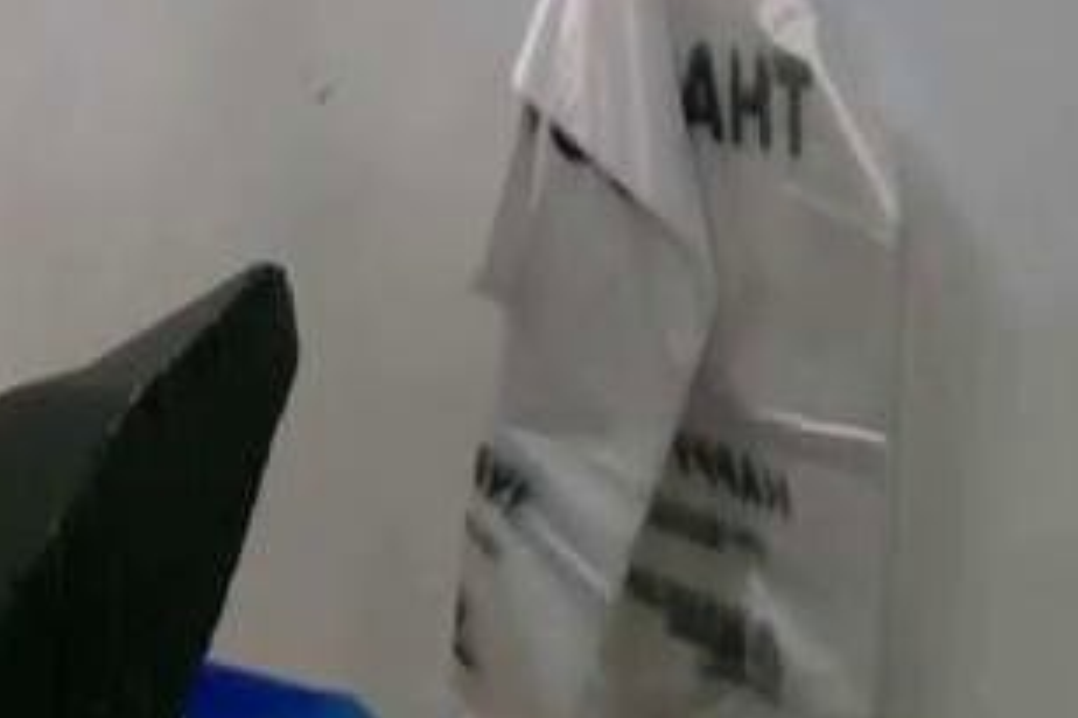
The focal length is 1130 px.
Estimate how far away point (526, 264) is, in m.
0.544
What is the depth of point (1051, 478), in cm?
47.6
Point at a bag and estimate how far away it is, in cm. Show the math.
Pixel: (698, 236)
Edge pixels: (499, 212), (897, 240)
Apparent span = sqrt((897 - 499)**2 + (240 - 212)**2) = 399 px
Actual span ~ 18.8 cm
Depth = focal length * actual span / apparent span = 1130 * 18.8 / 399 = 53.2 cm
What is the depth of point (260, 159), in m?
0.704
